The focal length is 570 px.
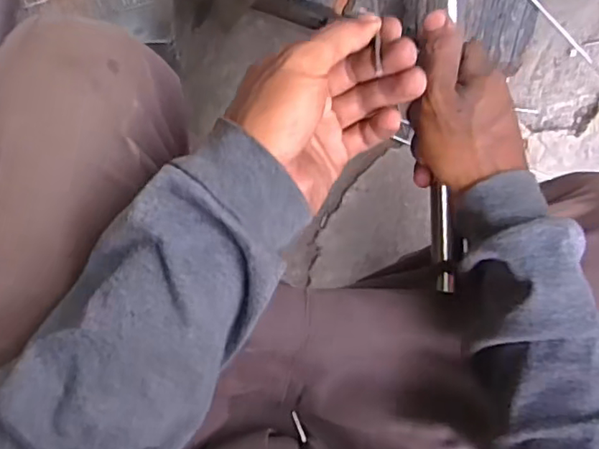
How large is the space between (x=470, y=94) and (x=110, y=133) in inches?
8.71

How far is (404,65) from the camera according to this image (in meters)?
0.296

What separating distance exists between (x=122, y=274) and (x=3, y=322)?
103mm

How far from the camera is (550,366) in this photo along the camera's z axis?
306 mm

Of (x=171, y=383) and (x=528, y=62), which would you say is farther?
(x=528, y=62)

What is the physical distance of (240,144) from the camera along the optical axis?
0.897 ft

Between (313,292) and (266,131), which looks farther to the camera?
(313,292)

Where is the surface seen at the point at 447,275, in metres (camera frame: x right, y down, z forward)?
(0.099, 0.031, 0.397)

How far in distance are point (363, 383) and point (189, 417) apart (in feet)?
0.484

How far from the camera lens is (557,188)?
0.444 metres

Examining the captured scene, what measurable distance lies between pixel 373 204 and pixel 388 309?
1.492 ft

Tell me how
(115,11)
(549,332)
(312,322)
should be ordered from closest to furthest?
(549,332), (312,322), (115,11)

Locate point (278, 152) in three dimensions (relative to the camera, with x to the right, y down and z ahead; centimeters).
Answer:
(-1.1, -3.6, 27.6)

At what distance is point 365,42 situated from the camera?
1.008 ft

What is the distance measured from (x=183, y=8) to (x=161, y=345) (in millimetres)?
645

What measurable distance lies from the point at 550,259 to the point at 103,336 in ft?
0.740

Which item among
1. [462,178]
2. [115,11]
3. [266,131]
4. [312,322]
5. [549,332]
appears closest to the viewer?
[266,131]

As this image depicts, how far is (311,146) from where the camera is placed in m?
0.329

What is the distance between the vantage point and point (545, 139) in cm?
89.2

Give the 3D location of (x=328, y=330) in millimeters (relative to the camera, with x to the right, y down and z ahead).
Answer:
(19, 67, 393)

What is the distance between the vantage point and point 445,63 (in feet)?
1.170

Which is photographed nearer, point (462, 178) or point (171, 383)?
point (171, 383)

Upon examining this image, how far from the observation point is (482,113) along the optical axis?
342 mm
